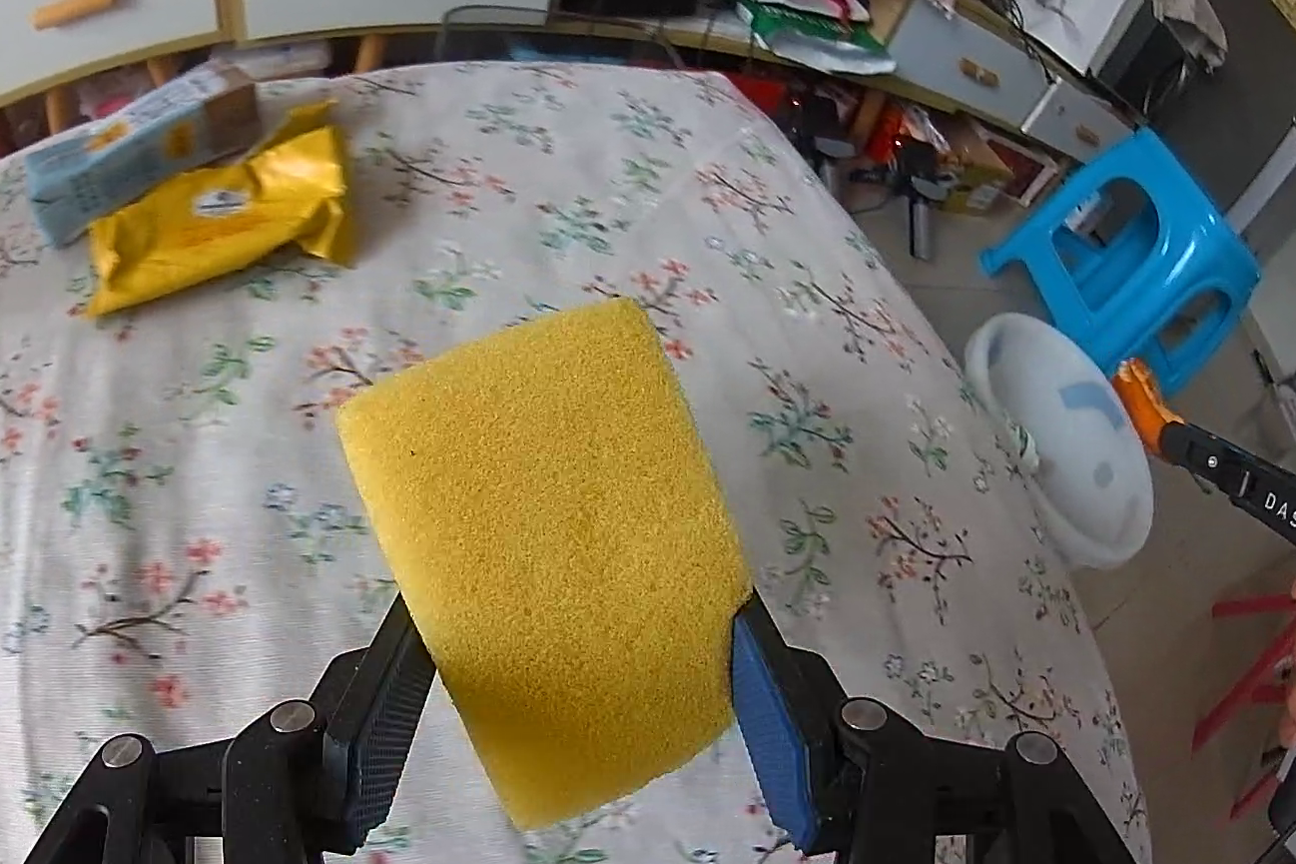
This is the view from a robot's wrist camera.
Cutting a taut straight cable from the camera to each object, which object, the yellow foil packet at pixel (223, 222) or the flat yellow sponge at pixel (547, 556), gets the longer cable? the yellow foil packet
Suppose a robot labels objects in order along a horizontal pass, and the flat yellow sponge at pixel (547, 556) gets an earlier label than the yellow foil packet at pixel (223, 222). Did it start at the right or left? right
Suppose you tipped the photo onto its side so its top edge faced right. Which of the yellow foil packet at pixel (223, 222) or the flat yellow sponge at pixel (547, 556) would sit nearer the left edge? the flat yellow sponge
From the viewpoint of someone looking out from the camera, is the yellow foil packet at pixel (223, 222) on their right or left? left
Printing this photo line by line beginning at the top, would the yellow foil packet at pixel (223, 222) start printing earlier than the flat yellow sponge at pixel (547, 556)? yes
